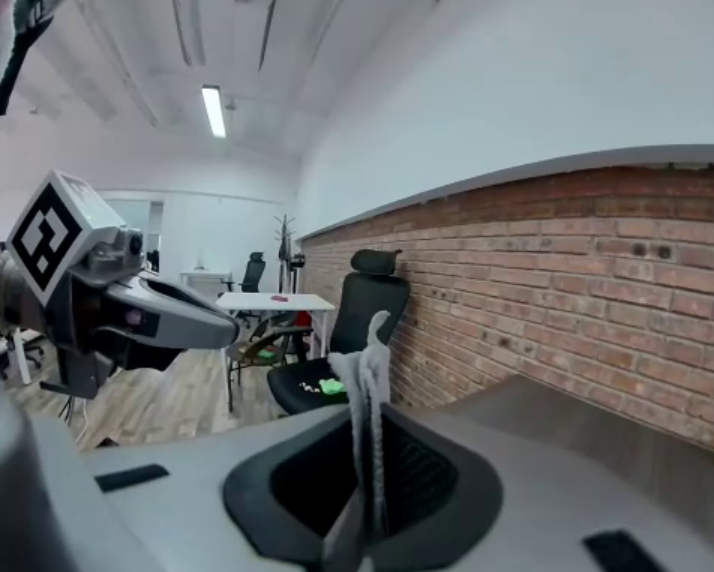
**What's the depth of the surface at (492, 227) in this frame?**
785 mm

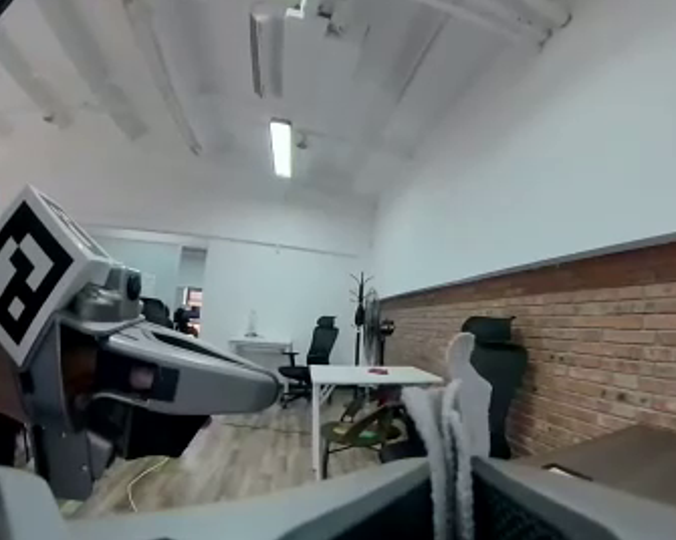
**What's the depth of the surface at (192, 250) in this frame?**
5394 mm

